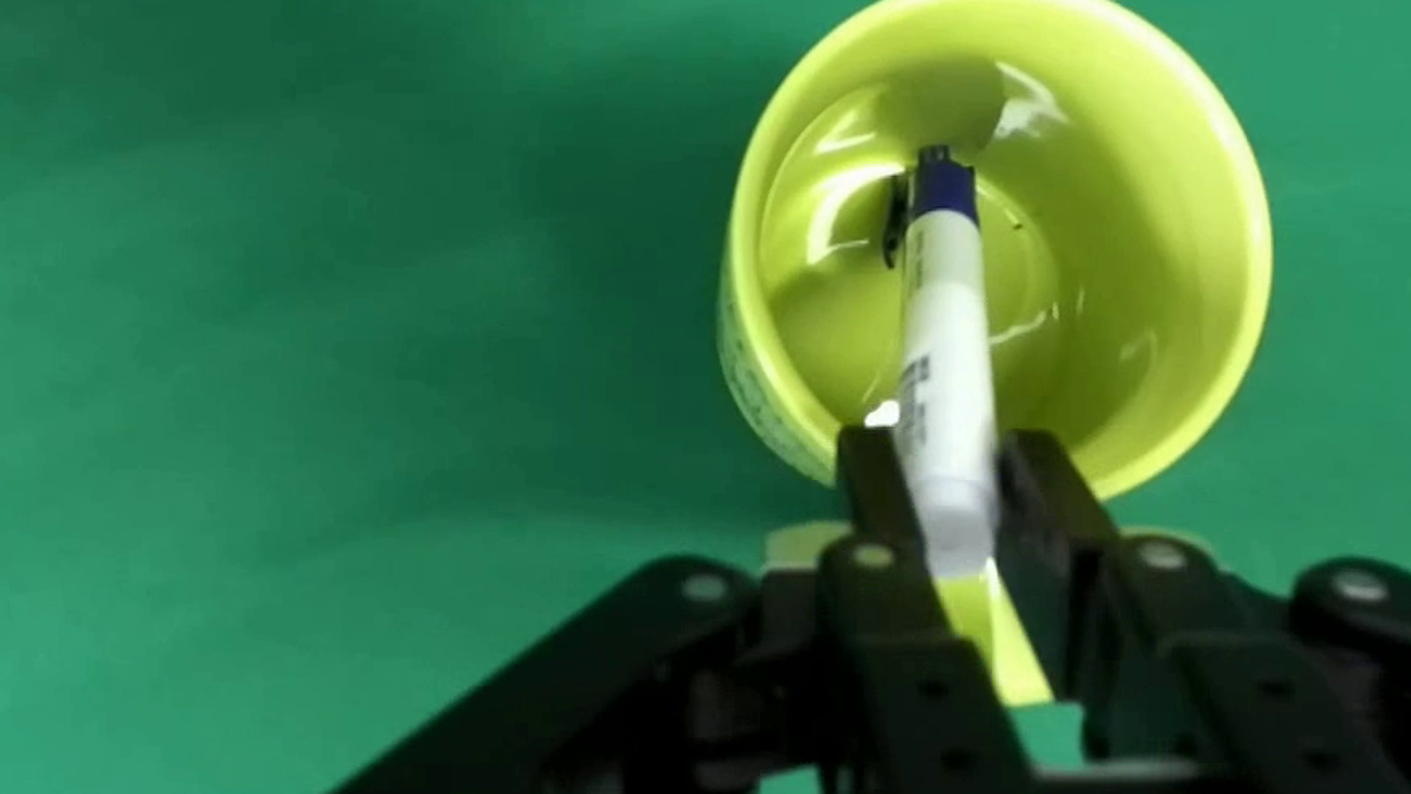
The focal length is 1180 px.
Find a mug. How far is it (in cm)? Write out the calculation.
Location: (1244, 235)
Endpoints: (730, 216), (1271, 250)
Span in the image = √((1271 − 730)² + (250 − 216)²) = 542 px
Physical span ≈ 8.5 cm
Depth = focal length × physical span ÷ span in the image = 1180 × 8.5 ÷ 542 = 18.5 cm
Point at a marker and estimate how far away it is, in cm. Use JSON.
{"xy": [943, 318], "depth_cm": 19.6}
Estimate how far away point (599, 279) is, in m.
0.276
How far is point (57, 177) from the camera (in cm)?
27.2
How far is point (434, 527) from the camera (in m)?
0.268
